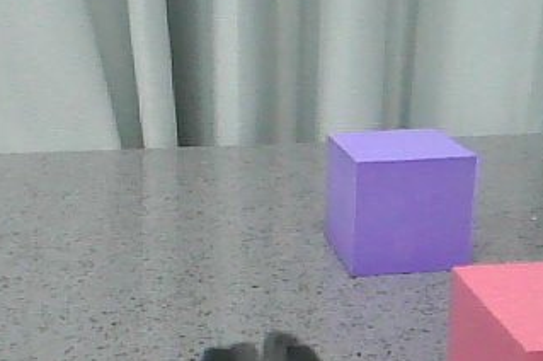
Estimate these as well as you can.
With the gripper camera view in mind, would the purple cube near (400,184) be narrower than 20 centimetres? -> yes
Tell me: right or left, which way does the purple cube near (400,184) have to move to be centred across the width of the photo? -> left
